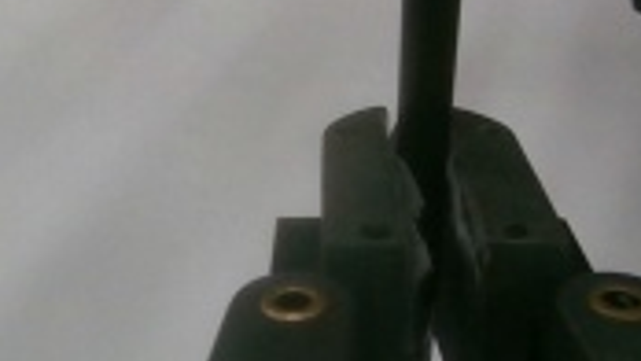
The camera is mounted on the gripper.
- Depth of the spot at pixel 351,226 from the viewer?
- 8.0 cm.
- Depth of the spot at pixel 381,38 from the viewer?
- 30.6 cm.
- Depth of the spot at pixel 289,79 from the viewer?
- 28.1 cm.
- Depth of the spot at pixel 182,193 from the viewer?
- 23.8 cm.
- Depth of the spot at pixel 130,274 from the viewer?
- 21.7 cm.
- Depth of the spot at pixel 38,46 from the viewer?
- 27.1 cm.
